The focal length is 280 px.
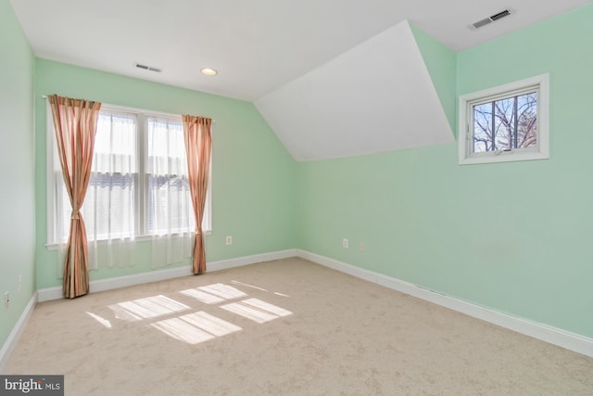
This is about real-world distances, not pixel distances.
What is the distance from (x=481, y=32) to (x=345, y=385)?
301cm

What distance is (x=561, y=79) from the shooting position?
7.23 feet

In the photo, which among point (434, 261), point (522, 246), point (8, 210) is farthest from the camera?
point (434, 261)

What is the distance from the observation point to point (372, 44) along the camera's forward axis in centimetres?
265

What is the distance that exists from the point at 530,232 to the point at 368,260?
1811 mm

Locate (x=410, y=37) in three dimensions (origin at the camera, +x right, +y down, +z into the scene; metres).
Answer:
(0.97, -1.38, 2.44)

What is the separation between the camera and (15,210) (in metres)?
2.21

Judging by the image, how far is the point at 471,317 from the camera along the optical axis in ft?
8.75

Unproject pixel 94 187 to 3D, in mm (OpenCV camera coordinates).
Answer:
(-2306, -117, 3258)

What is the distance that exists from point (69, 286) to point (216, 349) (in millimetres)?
2054

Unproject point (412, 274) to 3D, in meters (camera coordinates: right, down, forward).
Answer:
(1.33, 0.87, 3.26)

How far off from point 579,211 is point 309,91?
2.85 meters

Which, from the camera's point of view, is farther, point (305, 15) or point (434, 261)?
point (434, 261)

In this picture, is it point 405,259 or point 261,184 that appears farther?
point 261,184

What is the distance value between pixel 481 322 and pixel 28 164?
4.41m

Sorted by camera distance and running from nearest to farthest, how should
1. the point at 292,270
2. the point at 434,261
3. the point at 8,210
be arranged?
the point at 8,210, the point at 434,261, the point at 292,270

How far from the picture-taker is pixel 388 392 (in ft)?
5.55

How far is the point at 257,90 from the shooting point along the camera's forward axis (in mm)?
3986

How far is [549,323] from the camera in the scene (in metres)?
2.26

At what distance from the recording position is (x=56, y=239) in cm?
306

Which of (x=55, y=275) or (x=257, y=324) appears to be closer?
(x=257, y=324)

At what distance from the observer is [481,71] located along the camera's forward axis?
2.70 m

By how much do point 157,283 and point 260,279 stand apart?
51.3 inches
